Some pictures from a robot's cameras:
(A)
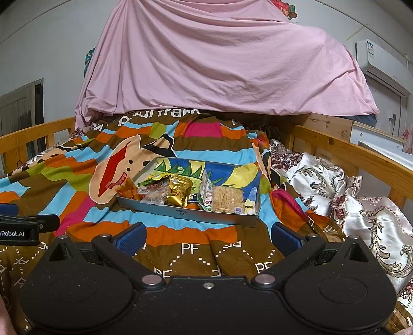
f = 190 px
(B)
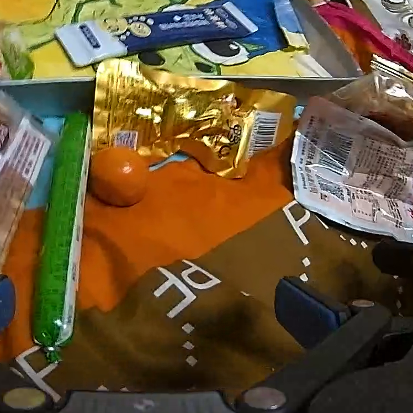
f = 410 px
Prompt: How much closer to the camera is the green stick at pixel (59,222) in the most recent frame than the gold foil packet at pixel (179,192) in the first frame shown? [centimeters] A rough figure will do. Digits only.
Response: 29

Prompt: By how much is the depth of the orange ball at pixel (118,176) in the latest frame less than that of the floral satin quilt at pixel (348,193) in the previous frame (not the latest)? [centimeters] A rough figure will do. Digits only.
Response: 11

